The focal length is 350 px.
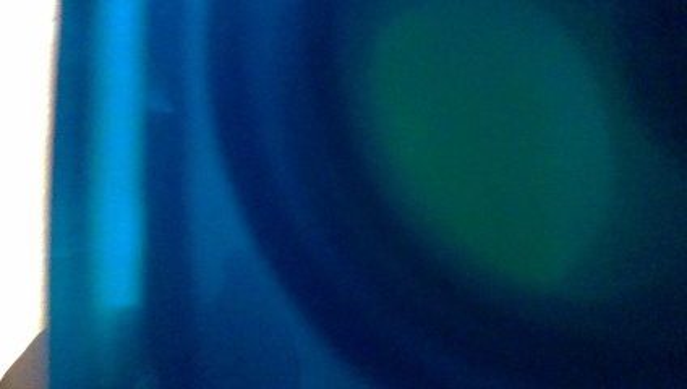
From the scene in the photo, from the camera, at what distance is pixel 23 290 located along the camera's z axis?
0.665ft

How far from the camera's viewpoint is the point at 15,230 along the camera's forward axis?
211mm

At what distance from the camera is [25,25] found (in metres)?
0.244
